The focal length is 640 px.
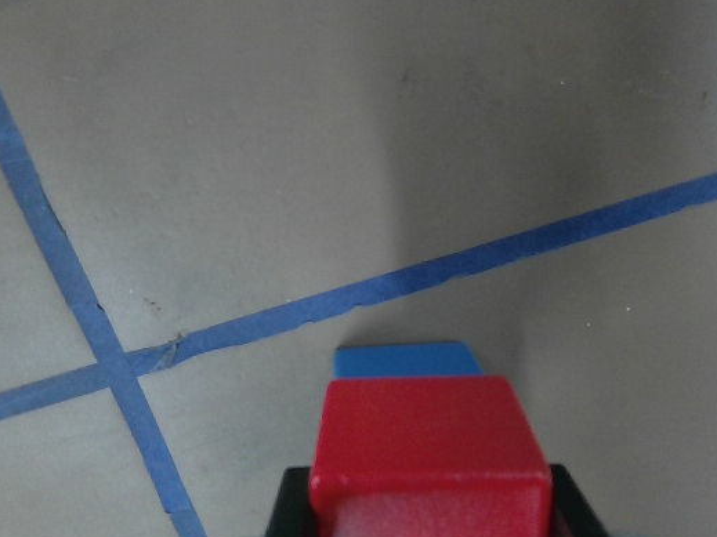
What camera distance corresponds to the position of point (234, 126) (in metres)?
0.204

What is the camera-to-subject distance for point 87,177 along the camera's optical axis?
20.6 centimetres

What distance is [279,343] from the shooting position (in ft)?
0.749

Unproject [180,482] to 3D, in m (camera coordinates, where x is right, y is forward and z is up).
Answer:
(-0.067, 0.243, -0.080)

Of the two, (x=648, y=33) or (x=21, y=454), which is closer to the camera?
(x=648, y=33)

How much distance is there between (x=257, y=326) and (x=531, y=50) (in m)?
0.129

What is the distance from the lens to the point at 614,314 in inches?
9.23

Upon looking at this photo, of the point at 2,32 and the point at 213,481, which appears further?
the point at 213,481

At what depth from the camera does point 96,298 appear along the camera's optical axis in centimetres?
21.8

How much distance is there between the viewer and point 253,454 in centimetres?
24.1

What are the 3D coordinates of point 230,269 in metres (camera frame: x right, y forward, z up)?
(-0.043, 0.219, 0.000)

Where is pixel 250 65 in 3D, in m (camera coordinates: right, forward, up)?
(-0.033, 0.199, 0.063)

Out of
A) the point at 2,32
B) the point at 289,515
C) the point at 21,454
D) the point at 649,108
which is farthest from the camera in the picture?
the point at 21,454

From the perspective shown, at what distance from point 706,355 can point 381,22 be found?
0.568 feet

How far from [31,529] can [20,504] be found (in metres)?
0.012

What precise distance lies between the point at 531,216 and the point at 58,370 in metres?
0.172

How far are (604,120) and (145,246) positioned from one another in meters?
0.158

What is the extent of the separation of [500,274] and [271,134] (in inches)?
3.63

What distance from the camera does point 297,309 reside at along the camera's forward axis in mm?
225

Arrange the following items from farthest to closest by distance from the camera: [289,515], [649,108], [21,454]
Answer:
[21,454]
[649,108]
[289,515]

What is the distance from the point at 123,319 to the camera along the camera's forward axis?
22.1 cm

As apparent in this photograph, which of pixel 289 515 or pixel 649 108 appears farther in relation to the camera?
pixel 649 108

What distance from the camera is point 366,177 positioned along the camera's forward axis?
0.697 ft
